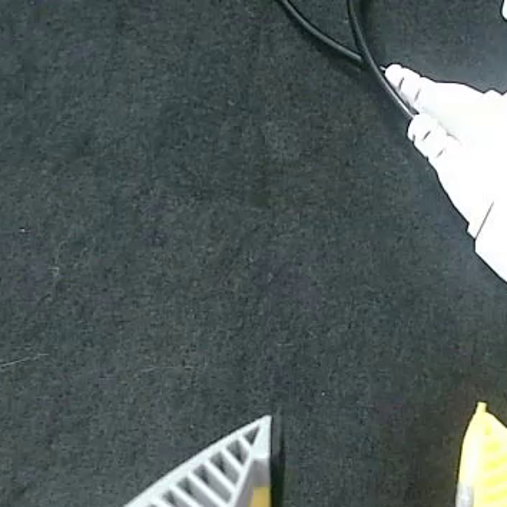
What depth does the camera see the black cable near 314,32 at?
It's 229 mm away.
